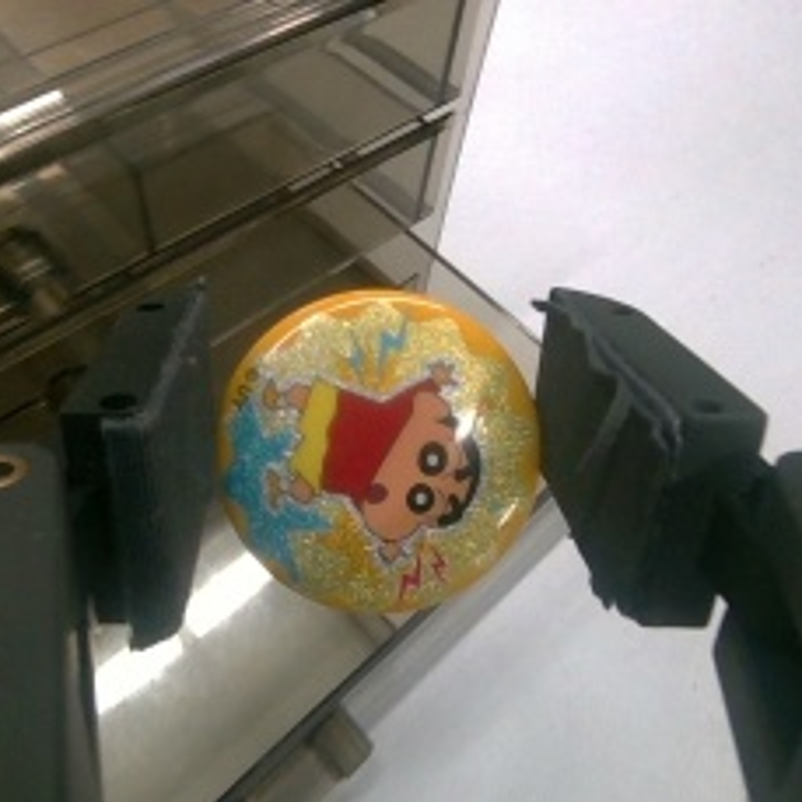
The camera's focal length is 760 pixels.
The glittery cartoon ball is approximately 4 cm in width.
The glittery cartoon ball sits 10 cm from the camera.
